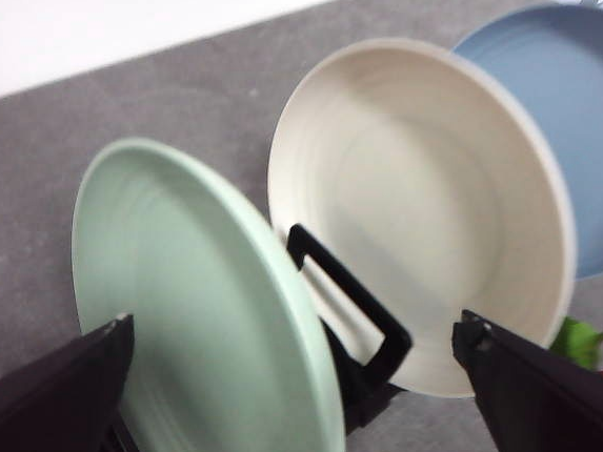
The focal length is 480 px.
Tell me the distance from the viewpoint to pixel (458, 258). (Unit: centimeters) Answer in JSON. -> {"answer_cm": 26.3}
Is it the case that pixel (547, 70) lies farther from the camera than pixel (247, 283)? Answer in JSON. -> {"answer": true}
how far is pixel (158, 198) from pixel (538, 179) in real life
(Unit: centimeters) Answer in JSON. -> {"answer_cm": 16.8}
Estimate how far from the lens pixel (538, 179) is. (Unit: centimeters) Answer in JSON. -> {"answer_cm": 20.2}
